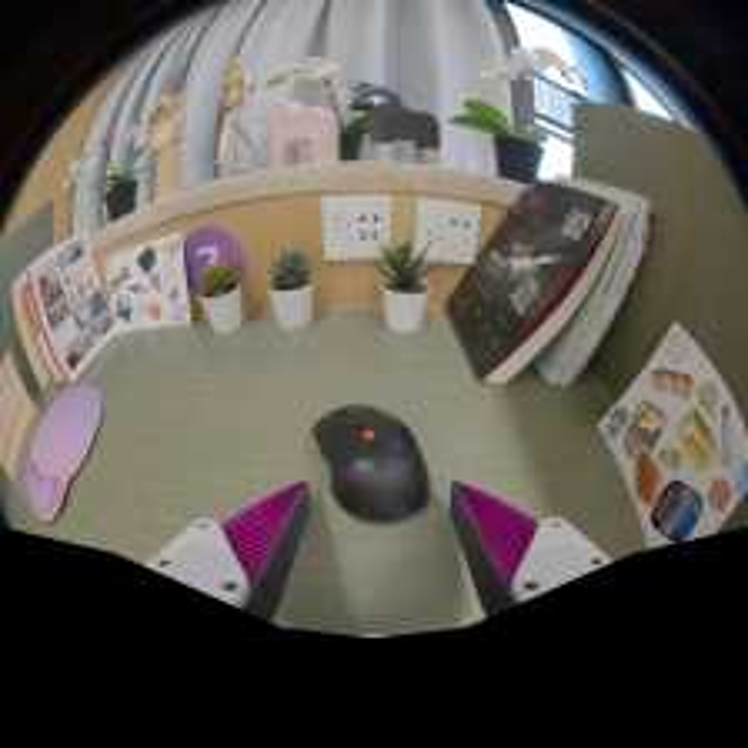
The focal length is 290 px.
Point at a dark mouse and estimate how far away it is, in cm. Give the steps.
Location: (379, 469)
Edge pixels: (331, 475), (417, 448)
Size in the image = √((417 − 331)² + (475 − 448)²) = 90 px
Physical size ≈ 6.1 cm
Depth = focal length × physical size / size in the image = 290 × 6.1 / 90 = 19.7 cm
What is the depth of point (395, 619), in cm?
12.8
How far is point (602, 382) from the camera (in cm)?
29.1
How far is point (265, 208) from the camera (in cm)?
32.5
